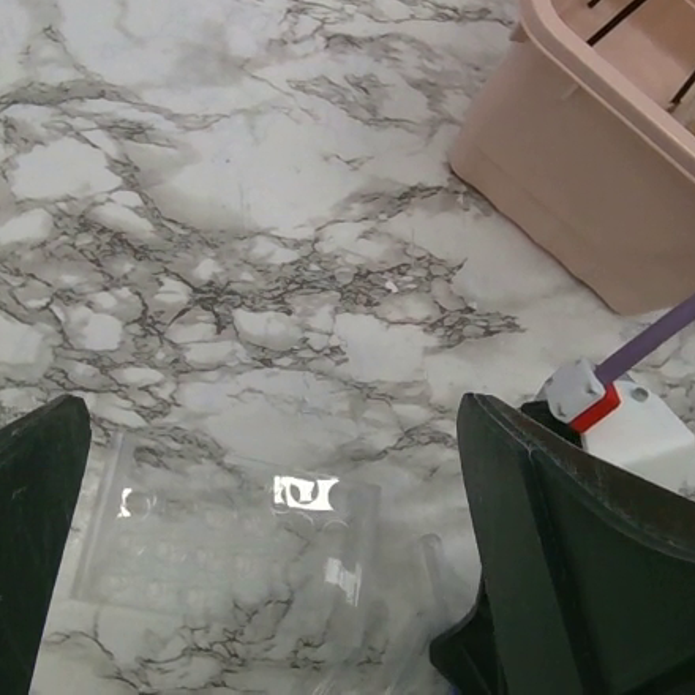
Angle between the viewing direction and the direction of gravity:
26 degrees
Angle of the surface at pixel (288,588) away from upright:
90 degrees
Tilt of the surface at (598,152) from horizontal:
81 degrees
